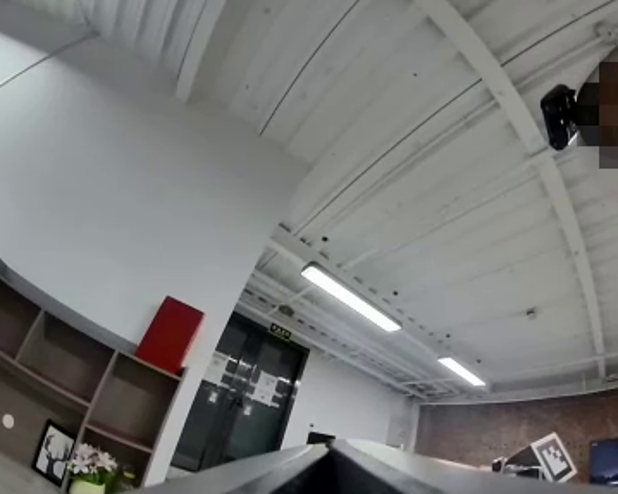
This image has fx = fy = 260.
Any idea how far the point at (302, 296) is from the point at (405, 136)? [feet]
7.2 ft.

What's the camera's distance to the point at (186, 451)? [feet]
8.4 ft.

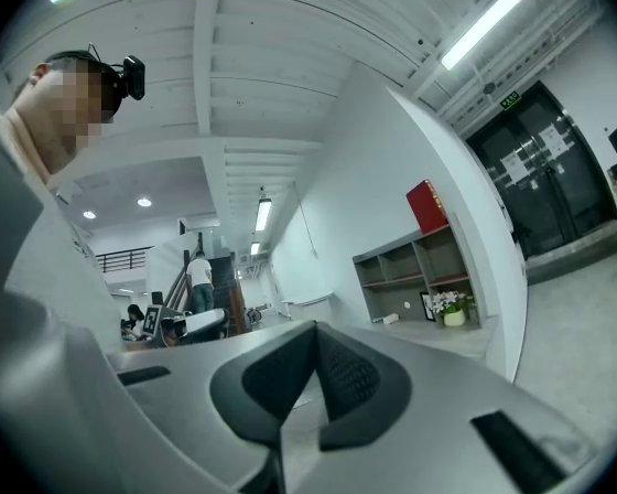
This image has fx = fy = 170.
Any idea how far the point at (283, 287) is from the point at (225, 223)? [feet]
7.3 ft.

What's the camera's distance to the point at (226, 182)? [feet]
6.3 ft.

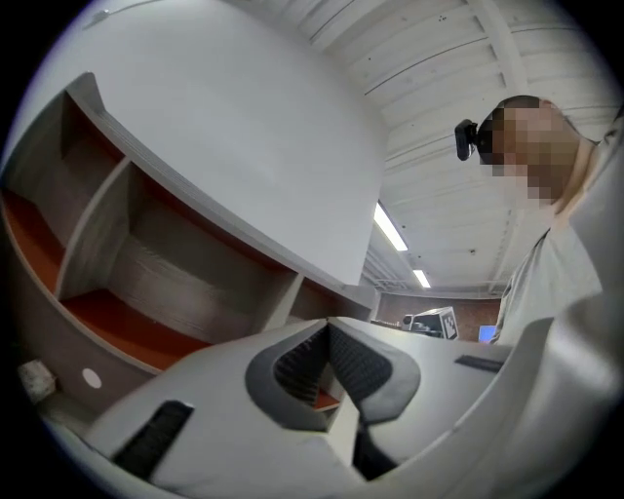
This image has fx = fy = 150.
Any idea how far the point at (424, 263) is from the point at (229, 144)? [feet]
13.0 ft.

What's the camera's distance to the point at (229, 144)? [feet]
0.9 ft.

